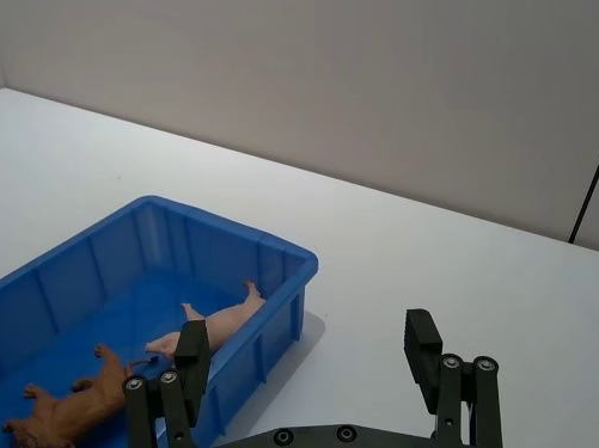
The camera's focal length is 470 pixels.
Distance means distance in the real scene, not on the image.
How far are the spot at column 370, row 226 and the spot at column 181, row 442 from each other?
39.9 centimeters
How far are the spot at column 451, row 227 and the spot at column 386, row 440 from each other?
41.7 centimeters
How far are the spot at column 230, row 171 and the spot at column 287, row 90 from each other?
12.6 centimeters
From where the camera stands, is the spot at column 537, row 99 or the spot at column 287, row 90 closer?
The spot at column 537, row 99
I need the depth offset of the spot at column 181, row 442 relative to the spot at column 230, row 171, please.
-47.5 centimeters
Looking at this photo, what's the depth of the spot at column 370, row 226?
50.6 centimeters
